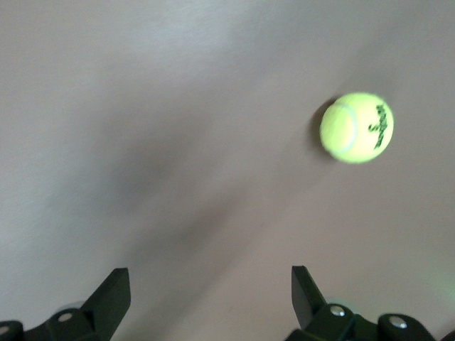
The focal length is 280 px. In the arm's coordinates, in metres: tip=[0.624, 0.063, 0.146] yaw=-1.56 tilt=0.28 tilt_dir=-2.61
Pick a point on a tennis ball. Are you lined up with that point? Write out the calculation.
Tennis ball: at (356, 129)
Spot straight below the gripper: (198, 178)
Offset right in the image ≈ 0.146 m
Offset up in the image ≈ 0.060 m
Image right, in the arm's axes = (cos(yaw), sin(yaw)) = (cos(-1.56), sin(-1.56)) = (0.011, -1.000)
Image up, in the arm's axes = (-sin(yaw), cos(yaw)) = (1.000, 0.011)
Move = offset right × image right + offset up × image up = 0.146 × (0.011, -1.000) + 0.060 × (1.000, 0.011) = (0.062, -0.145) m
Goal = tip + move = (0.624, 0.063) + (0.062, -0.145) = (0.686, -0.082) m
Length of the move = √(0.062² + (-0.145)²) = 0.158 m
Lined up (within 0.02 m)? 0.158 ≥ 0.02, so no
